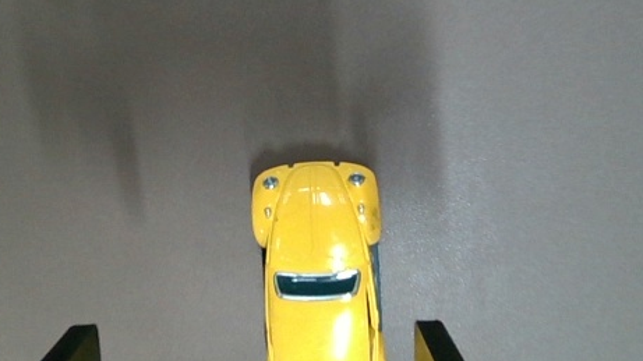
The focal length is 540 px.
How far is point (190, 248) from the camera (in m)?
0.22
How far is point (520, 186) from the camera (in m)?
0.20
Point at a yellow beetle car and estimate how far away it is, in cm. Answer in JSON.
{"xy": [314, 208], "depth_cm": 18.0}
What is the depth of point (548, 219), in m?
0.21
